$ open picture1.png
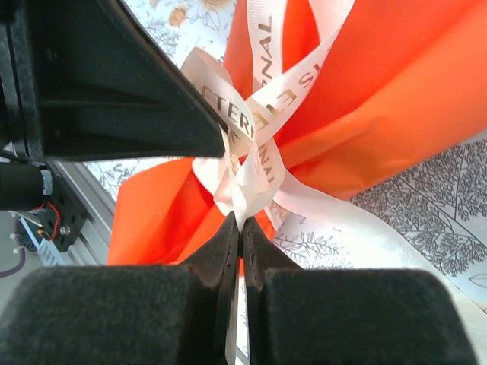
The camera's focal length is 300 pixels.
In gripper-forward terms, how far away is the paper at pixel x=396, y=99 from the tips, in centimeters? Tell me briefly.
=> Something like 4.3 centimeters.
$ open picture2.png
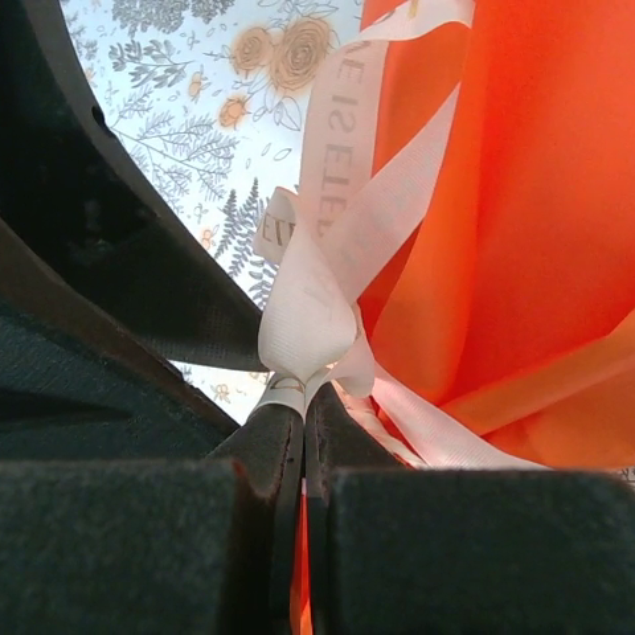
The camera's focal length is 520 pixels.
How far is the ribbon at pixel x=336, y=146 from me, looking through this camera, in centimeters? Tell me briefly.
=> Approximately 18.0 centimeters.
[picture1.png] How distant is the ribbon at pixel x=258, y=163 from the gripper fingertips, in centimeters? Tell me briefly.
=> Looks like 3.0 centimeters.
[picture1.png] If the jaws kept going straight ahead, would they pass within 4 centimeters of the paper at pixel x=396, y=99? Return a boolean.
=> False
